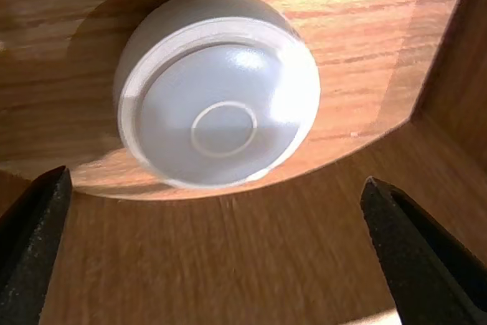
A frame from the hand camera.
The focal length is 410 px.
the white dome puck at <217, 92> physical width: 3 inches
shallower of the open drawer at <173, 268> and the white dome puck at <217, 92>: The white dome puck
